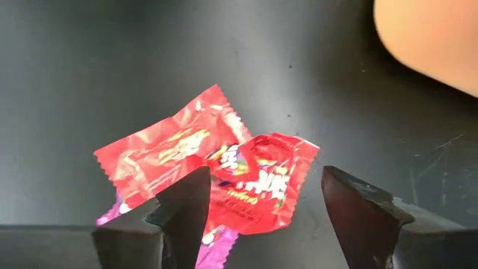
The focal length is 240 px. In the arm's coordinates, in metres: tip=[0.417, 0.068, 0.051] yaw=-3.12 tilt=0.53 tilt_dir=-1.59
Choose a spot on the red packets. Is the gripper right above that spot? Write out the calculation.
Red packets: at (225, 175)
Where the gripper would land: (259, 177)
Offset right in the picture ≈ -0.020 m
Offset up in the picture ≈ 0.001 m
Picture right, in the arm's axes = (cos(yaw), sin(yaw)) = (cos(-3.12), sin(-3.12)) = (-1.000, -0.022)
Picture up, in the arm's axes = (-sin(yaw), cos(yaw)) = (0.022, -1.000)
Move = offset right * picture right + offset up * picture up = -0.020 * (-1.000, -0.022) + 0.001 * (0.022, -1.000) = (0.020, -0.001) m
New position = tip + move = (0.417, 0.068) + (0.020, -0.001) = (0.437, 0.067) m
Length of the move = sqrt(0.020^2 + (-0.001)^2) = 0.02002 m
Lined up (within 0.02 m)? 0.02002 >= 0.02, so no
